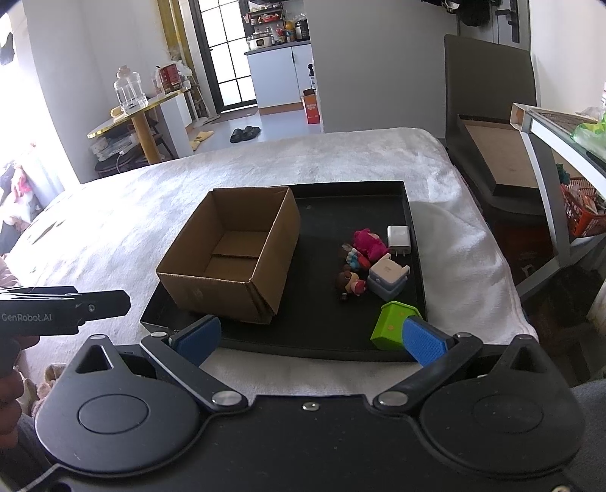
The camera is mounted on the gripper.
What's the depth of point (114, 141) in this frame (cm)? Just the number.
146
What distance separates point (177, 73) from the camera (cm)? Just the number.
106
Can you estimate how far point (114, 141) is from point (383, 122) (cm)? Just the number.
178
